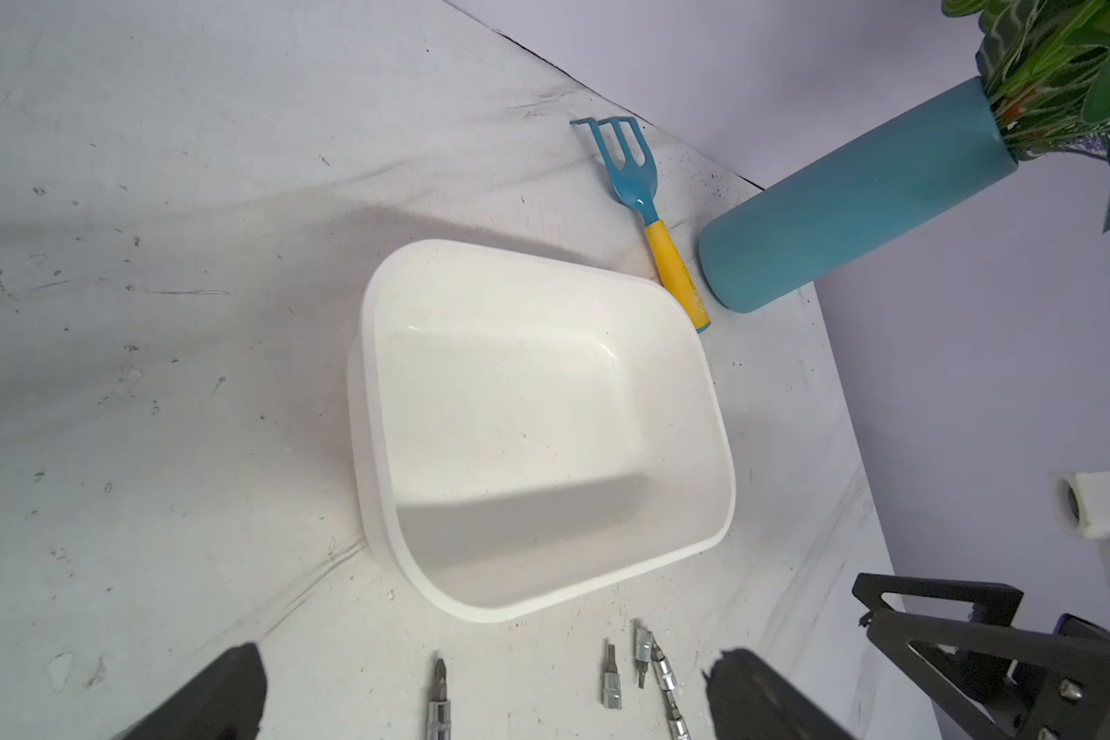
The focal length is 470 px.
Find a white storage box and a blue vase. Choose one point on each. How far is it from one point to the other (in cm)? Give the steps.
White storage box: at (543, 455), depth ≈ 30.9 cm
Blue vase: at (900, 175), depth ≈ 35.5 cm
Offset in the image plane ≈ 33.9 cm
Depth offset = 35.5 - 30.9 = 4.6 cm
Straight-line distance = √(offset in the image plane² + depth offset²) = √(33.9² + 4.6²) = 34.2 cm
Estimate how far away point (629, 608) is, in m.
0.321
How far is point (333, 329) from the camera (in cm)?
25.4
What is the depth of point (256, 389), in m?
0.225
